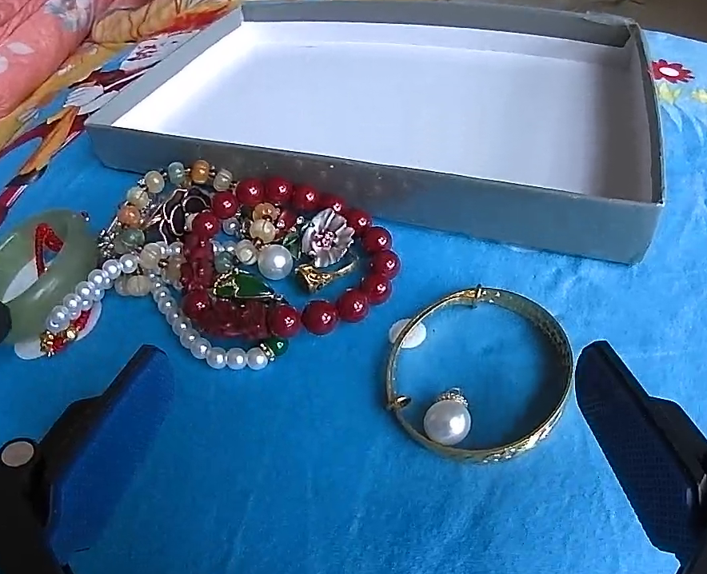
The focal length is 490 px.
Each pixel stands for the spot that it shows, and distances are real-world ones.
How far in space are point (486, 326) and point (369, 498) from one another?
6.9 centimetres

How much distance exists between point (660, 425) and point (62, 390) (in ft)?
0.645

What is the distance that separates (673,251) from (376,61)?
0.214 m

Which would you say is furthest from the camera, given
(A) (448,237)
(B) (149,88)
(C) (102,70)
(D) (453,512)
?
(C) (102,70)

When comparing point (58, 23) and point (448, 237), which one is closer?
point (448, 237)

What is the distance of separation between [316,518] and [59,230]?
176 millimetres

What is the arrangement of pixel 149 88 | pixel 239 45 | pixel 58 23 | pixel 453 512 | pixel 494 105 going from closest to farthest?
pixel 453 512 → pixel 494 105 → pixel 149 88 → pixel 239 45 → pixel 58 23

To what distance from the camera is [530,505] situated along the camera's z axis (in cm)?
12.4

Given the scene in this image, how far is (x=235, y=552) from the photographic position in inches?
5.05

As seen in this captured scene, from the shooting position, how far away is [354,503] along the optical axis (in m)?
0.134

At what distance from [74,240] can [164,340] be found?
6.9cm

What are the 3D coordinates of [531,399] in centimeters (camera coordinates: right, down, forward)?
(5.4, 3.6, 14.4)

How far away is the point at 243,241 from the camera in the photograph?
188mm

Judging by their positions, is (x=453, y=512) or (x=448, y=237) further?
(x=448, y=237)

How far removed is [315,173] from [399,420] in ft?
0.336

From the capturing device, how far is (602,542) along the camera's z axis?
112 millimetres

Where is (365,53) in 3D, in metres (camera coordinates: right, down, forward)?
(0.007, -0.153, 0.300)

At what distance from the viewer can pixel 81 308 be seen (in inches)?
7.38

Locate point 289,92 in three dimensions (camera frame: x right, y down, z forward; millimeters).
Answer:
(-40, -117, 282)

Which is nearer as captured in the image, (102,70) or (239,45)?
(239,45)

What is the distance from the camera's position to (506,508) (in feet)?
0.409

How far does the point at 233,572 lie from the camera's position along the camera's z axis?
12.4 cm

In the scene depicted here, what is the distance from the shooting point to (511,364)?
15.3 centimetres
